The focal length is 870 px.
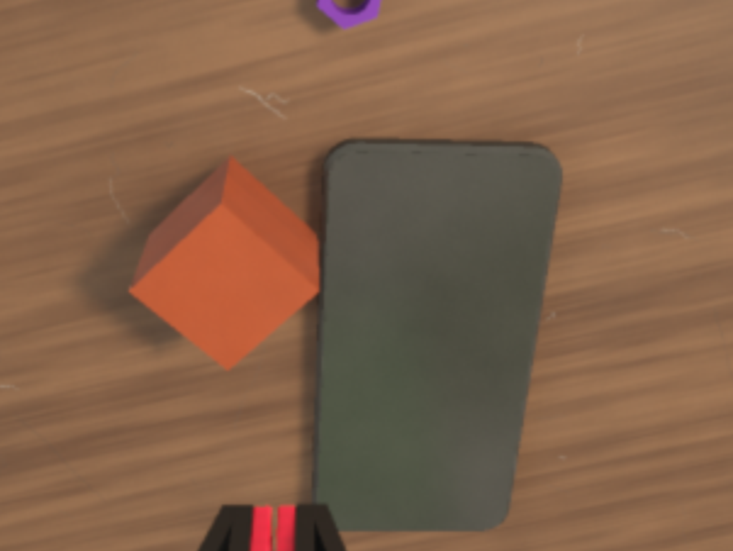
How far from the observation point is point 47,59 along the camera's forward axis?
235 millimetres

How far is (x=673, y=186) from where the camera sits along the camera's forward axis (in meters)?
0.266

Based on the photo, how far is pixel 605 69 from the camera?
0.248 metres

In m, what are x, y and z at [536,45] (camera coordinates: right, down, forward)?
(0.047, -0.064, 0.243)

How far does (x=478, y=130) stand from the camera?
254 mm

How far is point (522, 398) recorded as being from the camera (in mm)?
289

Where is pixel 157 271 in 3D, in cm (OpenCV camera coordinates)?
(-5.5, -0.1, 22.8)

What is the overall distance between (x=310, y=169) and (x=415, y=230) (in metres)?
0.036

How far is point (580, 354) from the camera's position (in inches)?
11.52

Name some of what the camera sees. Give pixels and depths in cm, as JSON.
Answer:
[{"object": "block", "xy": [227, 264], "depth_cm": 22.8}, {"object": "nut", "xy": [359, 10], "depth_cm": 22.9}, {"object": "phone", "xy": [427, 327], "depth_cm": 27.4}]

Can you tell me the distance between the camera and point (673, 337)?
0.958 feet

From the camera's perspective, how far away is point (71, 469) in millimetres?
300
